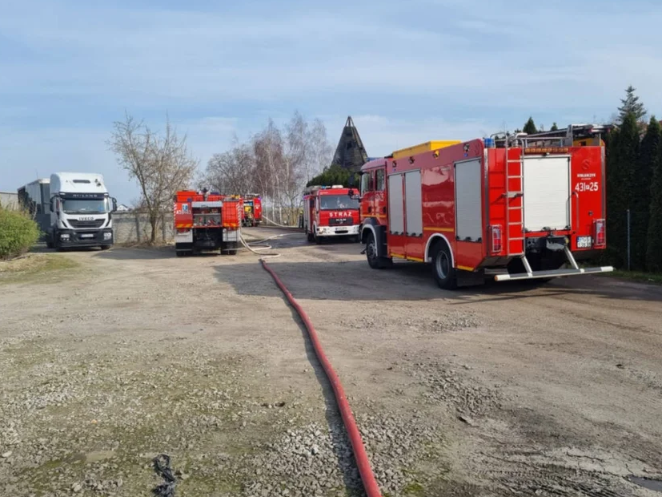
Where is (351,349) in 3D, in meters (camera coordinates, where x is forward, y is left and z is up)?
(7.45, -0.25, -1.23)

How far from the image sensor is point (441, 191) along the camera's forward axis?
12210 mm

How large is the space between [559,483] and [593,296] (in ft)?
26.0

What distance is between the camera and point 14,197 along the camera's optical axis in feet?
124

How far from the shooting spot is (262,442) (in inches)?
180

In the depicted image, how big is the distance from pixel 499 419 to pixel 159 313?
6.94 m

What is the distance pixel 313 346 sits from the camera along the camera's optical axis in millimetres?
7537

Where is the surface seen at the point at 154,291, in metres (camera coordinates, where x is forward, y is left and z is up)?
(13.54, 3.87, -0.94)

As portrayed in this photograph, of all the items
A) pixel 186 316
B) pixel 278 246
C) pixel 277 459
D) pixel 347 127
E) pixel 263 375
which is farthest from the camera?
pixel 347 127

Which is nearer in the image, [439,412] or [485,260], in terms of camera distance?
[439,412]

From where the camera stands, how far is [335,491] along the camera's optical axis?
3781 mm

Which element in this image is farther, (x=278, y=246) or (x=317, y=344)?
(x=278, y=246)

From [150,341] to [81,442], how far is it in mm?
3539

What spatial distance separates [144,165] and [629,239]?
75.4ft

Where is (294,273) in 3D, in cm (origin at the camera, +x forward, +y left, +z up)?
(1610, 96, -66)

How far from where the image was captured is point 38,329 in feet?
30.4

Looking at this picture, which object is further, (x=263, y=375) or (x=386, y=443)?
(x=263, y=375)

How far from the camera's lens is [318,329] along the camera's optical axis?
8.70m

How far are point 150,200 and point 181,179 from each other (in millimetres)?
1856

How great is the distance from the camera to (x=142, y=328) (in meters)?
9.13

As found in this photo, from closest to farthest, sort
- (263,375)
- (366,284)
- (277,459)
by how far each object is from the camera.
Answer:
(277,459), (263,375), (366,284)

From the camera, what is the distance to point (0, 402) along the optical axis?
18.6ft

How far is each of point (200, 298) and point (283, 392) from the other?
22.3 ft
